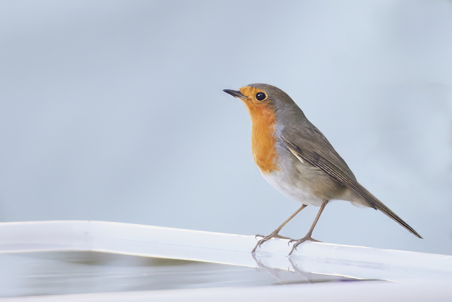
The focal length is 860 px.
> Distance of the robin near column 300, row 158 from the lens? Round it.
I'd estimate 48 cm.
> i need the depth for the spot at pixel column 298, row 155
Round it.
Roughly 48 cm.
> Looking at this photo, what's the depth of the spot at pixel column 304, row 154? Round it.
Approximately 48 cm.
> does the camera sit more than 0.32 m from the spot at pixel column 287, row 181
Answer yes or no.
Yes
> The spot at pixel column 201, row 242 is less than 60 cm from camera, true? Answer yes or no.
Yes
